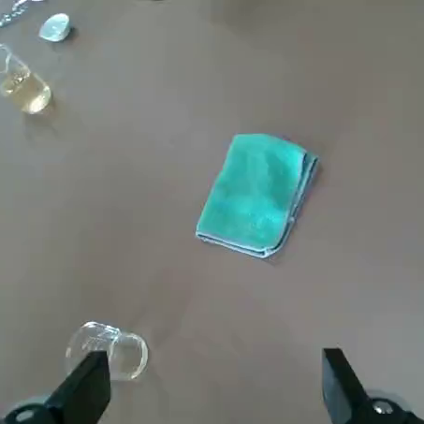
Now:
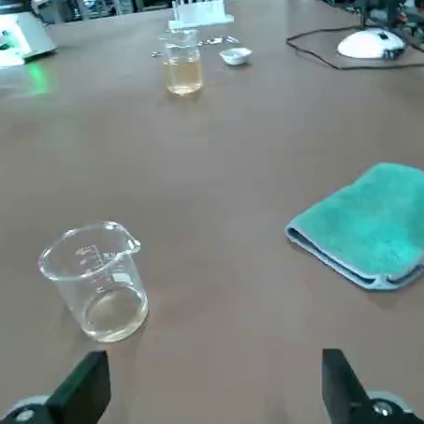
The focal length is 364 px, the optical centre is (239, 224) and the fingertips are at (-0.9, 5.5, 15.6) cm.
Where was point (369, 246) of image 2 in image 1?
[253, 223]
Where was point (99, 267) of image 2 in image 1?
[97, 338]
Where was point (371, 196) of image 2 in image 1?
[239, 176]
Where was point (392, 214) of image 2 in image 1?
[258, 187]
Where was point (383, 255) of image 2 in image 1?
[264, 226]
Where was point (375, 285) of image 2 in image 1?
[267, 255]
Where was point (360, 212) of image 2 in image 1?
[238, 195]
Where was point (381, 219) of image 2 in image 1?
[253, 195]
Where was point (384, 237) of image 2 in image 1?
[259, 210]
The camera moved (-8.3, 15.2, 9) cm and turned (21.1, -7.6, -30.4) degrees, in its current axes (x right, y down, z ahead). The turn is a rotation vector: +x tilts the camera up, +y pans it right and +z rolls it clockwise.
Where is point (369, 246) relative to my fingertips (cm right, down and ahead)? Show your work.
In image 1: (253, 223)
Lens distortion: small
With the camera's turn undone = (253, 223) rotated by (-21.1, 7.6, 30.4) degrees = (264, 379)
Parallax in y = 379 - 246 = 133 px
Pixels from centre = 379 - 224 = 155 px
Depth = (focal length * move down - pixels from centre * move ahead) / parallax = (364 * 15.2 - 155 * 9) / 133 = (5532.8 - 1395) / 133 = 4137.8 / 133 = 31.1 cm
Right of the camera = (x - centre x) * depth / focal length = (369 - 239) * 31.1 / 364 = 11.1 cm
Down from the camera = (y - centre y) * depth / focal length = (246 - 224) * 31.1 / 364 = 1.9 cm
From the fingertips = (right, down, depth) - fingertips = (11.1, 1.9, 31.1) - (-0.9, 5.5, 15.6) = (12.0, -3.6, 15.5) cm
If I closed now, would that point be between the fingertips? no
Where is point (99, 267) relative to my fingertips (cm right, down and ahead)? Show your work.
In image 1: (97, 338)
Lens distortion: small
With the camera's turn undone = (97, 338) rotated by (-21.1, 7.6, 30.4) degrees = (53, 400)
Parallax in y = 400 - 267 = 133 px
Pixels from centre = 400 - 224 = 176 px
Depth = (focal length * move down - pixels from centre * move ahead) / parallax = (364 * 15.2 - 176 * 9) / 133 = (5532.8 - 1584) / 133 = 3948.8 / 133 = 29.7 cm
Right of the camera = (x - centre x) * depth / focal length = (99 - 239) * 29.7 / 364 = -11.4 cm
Down from the camera = (y - centre y) * depth / focal length = (267 - 224) * 29.7 / 364 = 3.5 cm
From the fingertips = (right, down, depth) - fingertips = (-11.4, 3.5, 29.7) - (-0.9, 5.5, 15.6) = (-10.5, -2.0, 14.1) cm
If I closed now, would that point be between the fingertips? no
